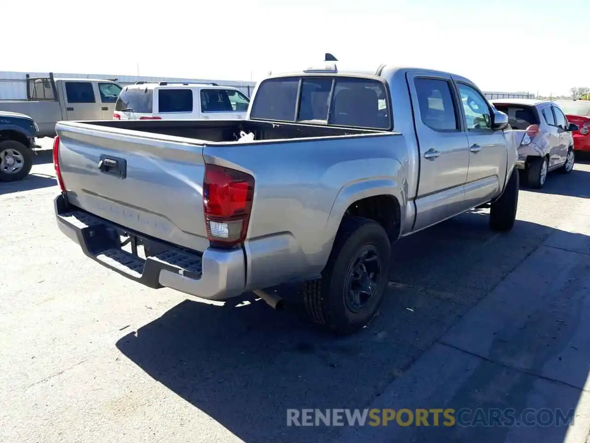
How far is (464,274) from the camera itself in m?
5.10

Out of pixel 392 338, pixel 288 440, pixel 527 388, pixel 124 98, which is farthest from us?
pixel 124 98

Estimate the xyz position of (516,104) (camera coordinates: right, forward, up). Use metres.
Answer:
(4.33, 9.69, 2.30)

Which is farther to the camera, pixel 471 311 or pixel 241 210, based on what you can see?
pixel 471 311

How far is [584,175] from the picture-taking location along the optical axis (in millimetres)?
11602

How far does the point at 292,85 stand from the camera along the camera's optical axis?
505 cm

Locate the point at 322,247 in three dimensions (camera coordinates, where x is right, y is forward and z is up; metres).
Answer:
(0.19, 3.31, -0.17)

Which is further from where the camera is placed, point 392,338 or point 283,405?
point 392,338

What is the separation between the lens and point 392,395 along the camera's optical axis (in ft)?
10.1

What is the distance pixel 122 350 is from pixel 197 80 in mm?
27916

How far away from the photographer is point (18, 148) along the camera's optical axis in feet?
32.2

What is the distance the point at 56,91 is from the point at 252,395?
1317 cm

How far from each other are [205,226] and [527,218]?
6.07 meters

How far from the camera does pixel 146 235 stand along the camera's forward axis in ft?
10.9

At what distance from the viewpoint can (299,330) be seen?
3893 mm

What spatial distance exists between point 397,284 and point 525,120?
6606 mm

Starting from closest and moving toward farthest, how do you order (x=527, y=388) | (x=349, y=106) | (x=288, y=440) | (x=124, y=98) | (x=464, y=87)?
(x=288, y=440)
(x=527, y=388)
(x=349, y=106)
(x=464, y=87)
(x=124, y=98)

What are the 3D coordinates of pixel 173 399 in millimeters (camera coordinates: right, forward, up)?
(-746, 3023, -1090)

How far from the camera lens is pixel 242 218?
2.80 meters

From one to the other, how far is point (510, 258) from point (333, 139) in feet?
10.7

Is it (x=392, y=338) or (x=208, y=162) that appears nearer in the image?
(x=208, y=162)

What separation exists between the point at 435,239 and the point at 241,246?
4038 millimetres

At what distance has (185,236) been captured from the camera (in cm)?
302
